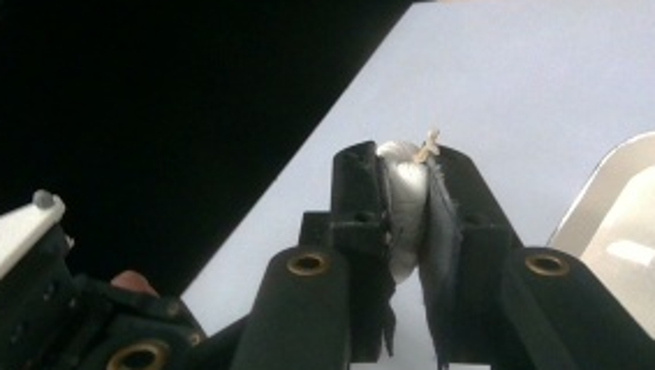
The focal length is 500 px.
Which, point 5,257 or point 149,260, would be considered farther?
point 149,260

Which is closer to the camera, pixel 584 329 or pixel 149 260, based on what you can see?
pixel 584 329

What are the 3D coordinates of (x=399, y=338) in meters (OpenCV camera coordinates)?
(0.043, 0.091, 0.301)

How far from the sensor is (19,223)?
7.49 inches

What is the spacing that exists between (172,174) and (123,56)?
239 millimetres

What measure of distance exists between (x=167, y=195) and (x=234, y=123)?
0.639 ft

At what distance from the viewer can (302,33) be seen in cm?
105.4

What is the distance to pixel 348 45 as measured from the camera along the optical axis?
111.3 centimetres

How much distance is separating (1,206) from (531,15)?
0.918 m

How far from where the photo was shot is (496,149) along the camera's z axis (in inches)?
13.20

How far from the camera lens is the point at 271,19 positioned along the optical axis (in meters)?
1.020

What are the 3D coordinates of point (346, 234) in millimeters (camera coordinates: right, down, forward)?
(3, 8, 82)

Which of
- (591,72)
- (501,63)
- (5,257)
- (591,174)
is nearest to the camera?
(5,257)

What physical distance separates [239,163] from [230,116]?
10.0cm

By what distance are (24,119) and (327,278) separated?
983 mm

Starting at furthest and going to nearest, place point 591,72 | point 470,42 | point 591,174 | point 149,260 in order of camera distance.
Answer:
1. point 149,260
2. point 470,42
3. point 591,72
4. point 591,174

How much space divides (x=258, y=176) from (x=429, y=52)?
680 mm

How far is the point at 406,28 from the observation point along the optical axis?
1.725ft

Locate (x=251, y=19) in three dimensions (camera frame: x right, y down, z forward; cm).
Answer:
(-15.3, -33.3, 100.2)

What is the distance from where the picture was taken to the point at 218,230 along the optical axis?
3.567 ft

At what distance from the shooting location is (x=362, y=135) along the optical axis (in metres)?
0.463

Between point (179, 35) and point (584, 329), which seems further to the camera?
point (179, 35)

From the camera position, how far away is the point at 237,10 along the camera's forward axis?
98.7 cm
